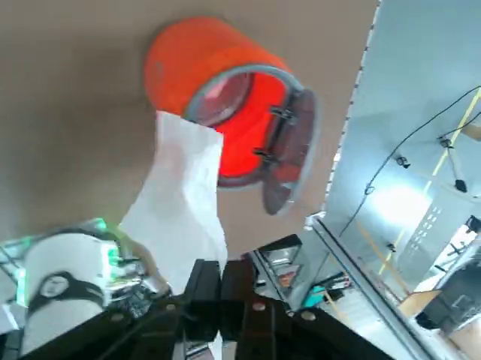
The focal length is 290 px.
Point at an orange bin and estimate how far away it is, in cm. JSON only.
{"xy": [207, 75], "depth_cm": 29.3}
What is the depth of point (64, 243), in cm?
54.4
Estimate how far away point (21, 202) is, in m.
0.496
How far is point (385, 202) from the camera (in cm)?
253.6
